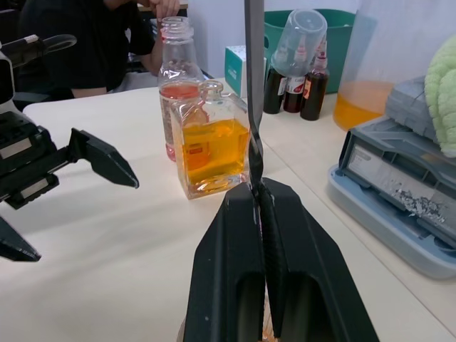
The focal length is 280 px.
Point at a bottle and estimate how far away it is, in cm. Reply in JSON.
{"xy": [211, 128], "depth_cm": 32.5}
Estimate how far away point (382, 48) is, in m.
0.419
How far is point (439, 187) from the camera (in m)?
0.274
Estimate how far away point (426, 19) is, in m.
0.372
